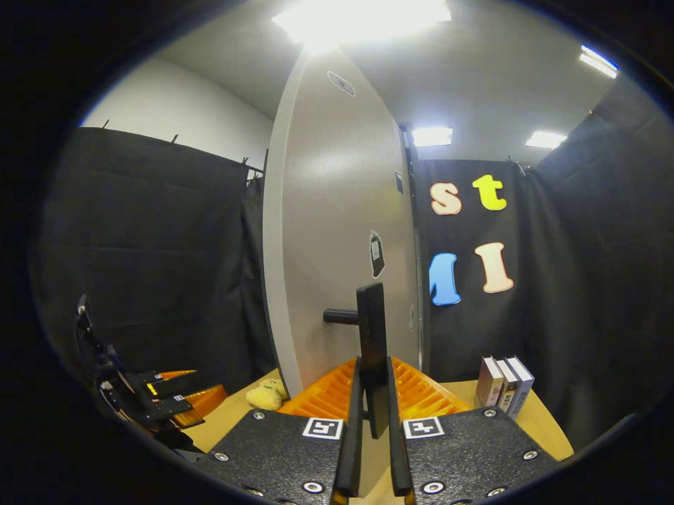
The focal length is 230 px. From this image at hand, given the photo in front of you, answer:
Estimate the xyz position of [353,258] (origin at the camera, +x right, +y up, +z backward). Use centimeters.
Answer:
(1.2, -0.5, -15.9)

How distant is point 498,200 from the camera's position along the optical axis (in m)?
0.818

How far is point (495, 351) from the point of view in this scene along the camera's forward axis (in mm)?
636

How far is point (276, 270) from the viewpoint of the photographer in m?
0.107

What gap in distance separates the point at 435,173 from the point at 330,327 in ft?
3.663

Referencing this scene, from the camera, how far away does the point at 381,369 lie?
115 millimetres

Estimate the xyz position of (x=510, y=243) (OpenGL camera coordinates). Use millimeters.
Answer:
(726, 51, -741)

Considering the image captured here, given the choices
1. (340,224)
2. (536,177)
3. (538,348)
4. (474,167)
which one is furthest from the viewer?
(474,167)

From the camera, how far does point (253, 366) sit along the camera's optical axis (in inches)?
38.36

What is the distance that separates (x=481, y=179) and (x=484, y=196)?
0.369 feet

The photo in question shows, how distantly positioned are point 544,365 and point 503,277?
1.508 ft

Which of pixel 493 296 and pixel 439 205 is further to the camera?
pixel 439 205

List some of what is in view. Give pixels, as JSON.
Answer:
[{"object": "dark bar handle", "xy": [373, 344]}, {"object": "small yellowish soft toy", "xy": [265, 395]}]

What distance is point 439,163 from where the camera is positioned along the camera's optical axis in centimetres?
100.4

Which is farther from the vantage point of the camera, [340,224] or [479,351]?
[479,351]

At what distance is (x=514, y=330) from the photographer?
0.628 meters

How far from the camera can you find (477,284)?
765mm

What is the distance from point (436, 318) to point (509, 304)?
316 mm
